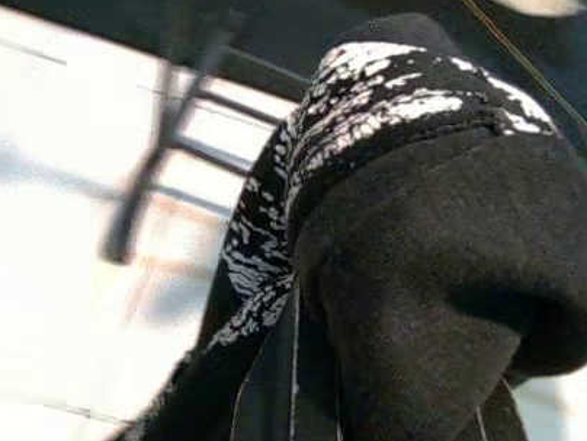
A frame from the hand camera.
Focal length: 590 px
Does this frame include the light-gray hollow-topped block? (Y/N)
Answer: N.
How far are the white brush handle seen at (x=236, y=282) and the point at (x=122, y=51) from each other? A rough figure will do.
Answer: Not found.
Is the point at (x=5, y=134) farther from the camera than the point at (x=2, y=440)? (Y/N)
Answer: Y.
